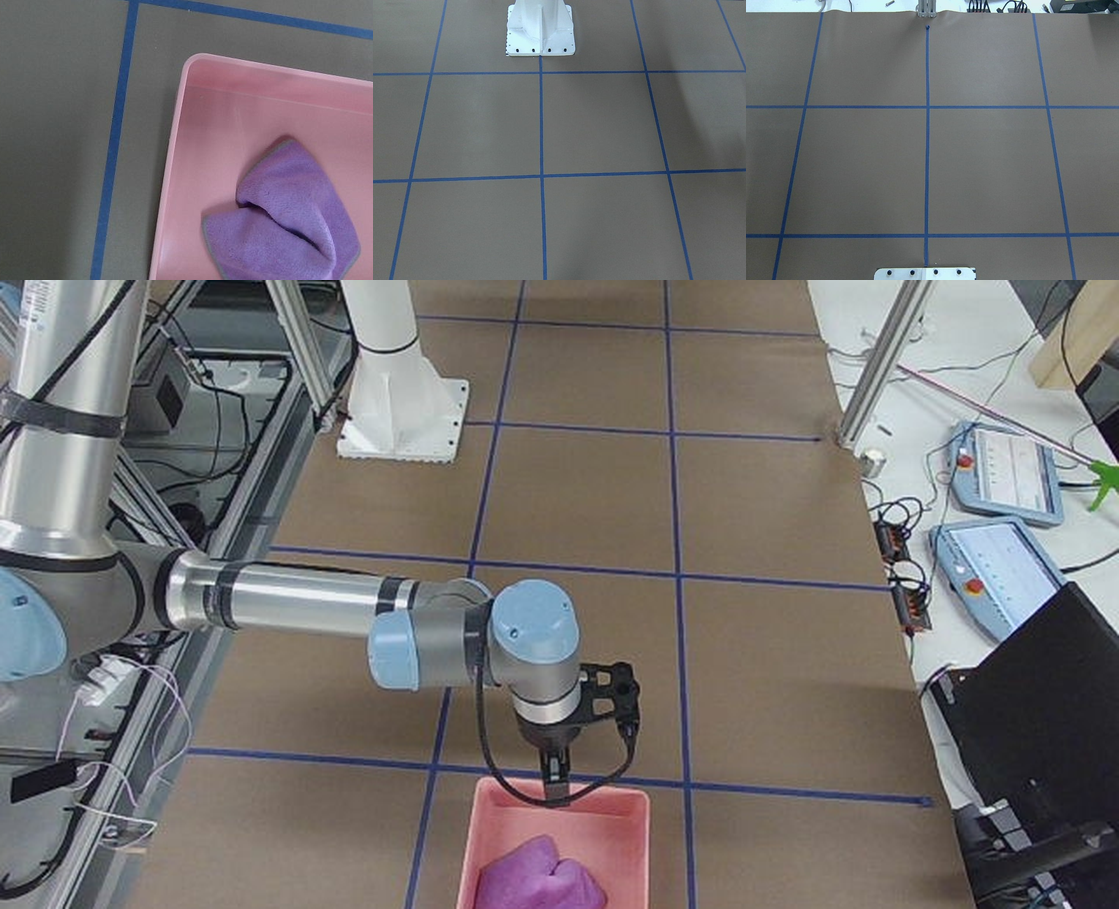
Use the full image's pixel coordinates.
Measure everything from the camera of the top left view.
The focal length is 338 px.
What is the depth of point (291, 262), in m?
0.294
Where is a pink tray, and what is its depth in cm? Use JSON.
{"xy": [175, 178], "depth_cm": 33.7}
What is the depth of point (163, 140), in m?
0.340
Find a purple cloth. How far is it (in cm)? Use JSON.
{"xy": [282, 218], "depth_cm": 29.4}
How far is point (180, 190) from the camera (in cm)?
33.7
